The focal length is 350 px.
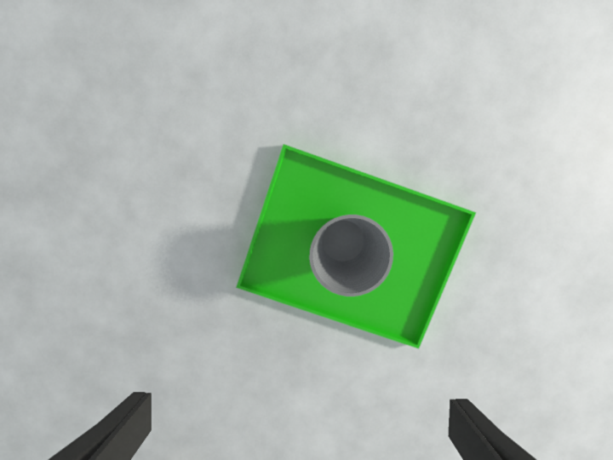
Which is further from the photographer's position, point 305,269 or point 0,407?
point 0,407

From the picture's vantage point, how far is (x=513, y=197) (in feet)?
1.283

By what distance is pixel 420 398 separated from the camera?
42.7cm

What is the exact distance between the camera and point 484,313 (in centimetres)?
41.1

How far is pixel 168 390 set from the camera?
0.428 metres

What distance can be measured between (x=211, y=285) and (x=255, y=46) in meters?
0.267

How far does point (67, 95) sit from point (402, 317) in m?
0.444

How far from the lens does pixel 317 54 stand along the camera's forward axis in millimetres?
371

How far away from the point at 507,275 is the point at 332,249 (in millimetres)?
204

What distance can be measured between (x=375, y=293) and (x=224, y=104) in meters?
0.269

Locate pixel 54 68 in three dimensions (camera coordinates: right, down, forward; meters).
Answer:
(-0.268, -0.172, 0.375)

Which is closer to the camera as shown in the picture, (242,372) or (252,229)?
(252,229)

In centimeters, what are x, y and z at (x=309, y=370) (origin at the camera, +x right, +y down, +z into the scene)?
(0.4, 17.0, 42.3)

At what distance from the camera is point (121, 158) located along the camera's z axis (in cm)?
38.8

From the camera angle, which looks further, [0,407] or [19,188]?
[0,407]

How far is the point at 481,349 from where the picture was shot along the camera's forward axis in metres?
0.418

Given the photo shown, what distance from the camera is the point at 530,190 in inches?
15.35
